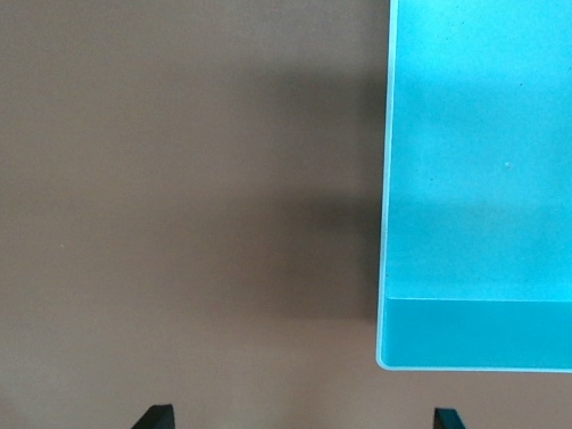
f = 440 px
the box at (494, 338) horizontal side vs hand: Right.
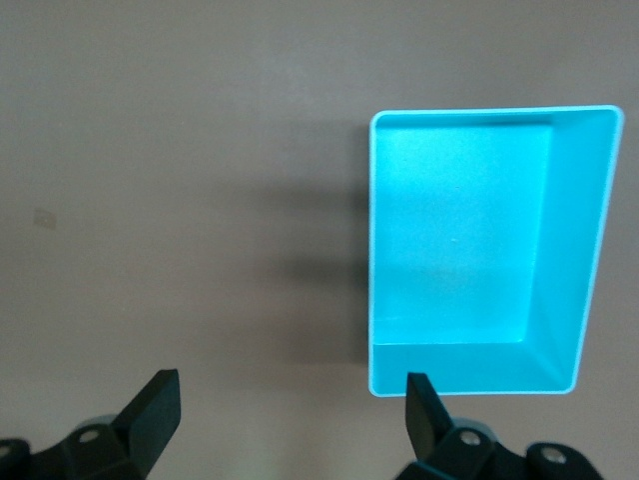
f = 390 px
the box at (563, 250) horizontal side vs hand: Right.
